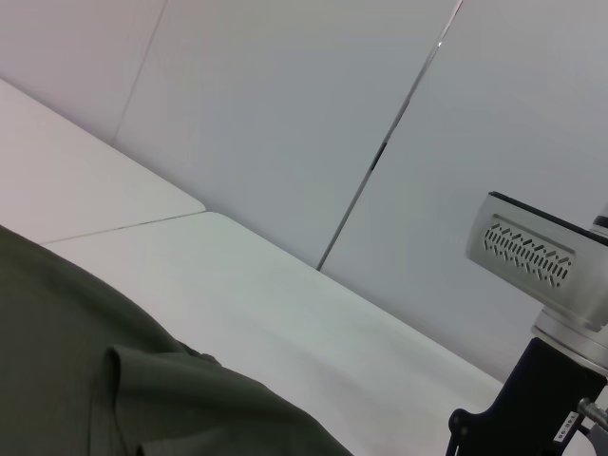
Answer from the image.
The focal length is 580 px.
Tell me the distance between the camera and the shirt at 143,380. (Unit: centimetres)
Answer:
37.2 centimetres.
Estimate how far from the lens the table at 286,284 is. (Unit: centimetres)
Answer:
71.4 centimetres.
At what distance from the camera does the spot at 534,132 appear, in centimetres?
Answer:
71.4 centimetres.
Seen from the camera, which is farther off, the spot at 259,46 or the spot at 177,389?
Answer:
The spot at 259,46.
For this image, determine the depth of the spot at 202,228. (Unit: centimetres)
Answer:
75.6 centimetres.
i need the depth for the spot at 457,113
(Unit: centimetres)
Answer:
73.7 centimetres.
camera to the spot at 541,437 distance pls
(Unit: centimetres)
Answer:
34.1 centimetres.
